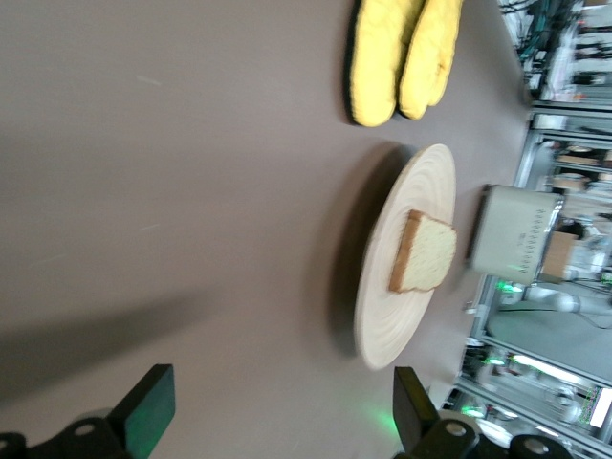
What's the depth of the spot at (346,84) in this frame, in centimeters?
30.8
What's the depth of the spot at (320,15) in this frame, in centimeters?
25.8
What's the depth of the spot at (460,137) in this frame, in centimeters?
65.4
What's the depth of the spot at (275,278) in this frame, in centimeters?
29.3
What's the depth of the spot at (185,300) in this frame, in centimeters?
22.1
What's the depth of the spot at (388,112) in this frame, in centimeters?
34.7
